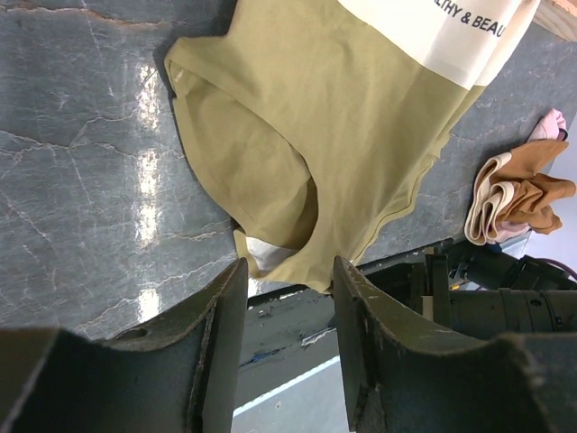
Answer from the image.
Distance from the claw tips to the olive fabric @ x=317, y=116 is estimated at 12.6 centimeters.
